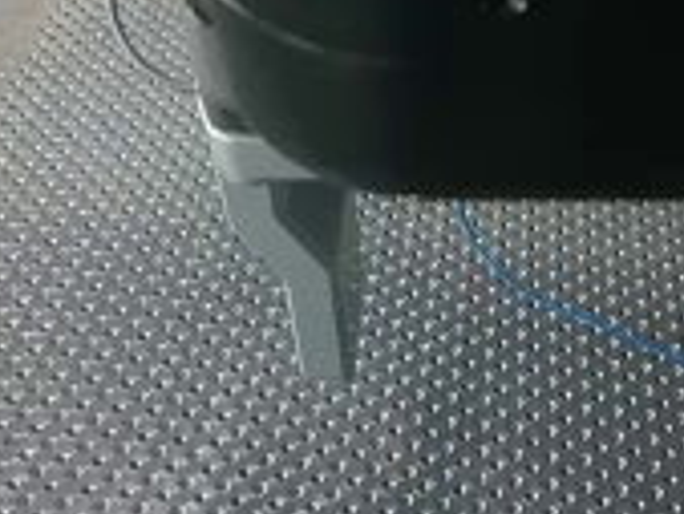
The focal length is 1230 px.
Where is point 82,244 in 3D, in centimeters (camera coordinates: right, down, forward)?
(-17.0, -0.8, 84.0)

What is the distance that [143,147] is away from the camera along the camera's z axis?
3.033 feet

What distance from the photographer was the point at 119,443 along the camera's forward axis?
27.82 inches

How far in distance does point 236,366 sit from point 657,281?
28.8 centimetres

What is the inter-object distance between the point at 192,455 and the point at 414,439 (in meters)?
0.12

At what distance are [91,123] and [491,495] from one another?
44.6 centimetres

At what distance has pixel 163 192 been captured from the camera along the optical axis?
885 mm

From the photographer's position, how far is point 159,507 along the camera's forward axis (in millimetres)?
671

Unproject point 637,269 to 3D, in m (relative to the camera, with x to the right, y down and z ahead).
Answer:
(0.202, 0.008, 0.825)

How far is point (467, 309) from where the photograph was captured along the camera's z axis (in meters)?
0.79

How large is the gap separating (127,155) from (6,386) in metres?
0.23

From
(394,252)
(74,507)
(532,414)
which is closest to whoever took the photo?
(74,507)

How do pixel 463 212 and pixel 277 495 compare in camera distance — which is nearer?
pixel 277 495

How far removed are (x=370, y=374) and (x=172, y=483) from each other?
137mm

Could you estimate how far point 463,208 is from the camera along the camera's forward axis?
0.87 m

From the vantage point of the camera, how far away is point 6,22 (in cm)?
105.5

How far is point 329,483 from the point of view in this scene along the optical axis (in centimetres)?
68.4

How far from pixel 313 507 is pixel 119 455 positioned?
0.11 meters

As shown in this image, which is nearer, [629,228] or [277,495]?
[277,495]

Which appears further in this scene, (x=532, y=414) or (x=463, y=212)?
(x=463, y=212)

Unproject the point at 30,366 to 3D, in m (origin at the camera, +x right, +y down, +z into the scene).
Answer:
(-0.183, 0.065, 0.753)

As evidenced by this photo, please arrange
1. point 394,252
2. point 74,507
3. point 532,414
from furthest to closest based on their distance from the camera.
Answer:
point 394,252 > point 532,414 > point 74,507

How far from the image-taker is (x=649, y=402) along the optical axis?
730mm
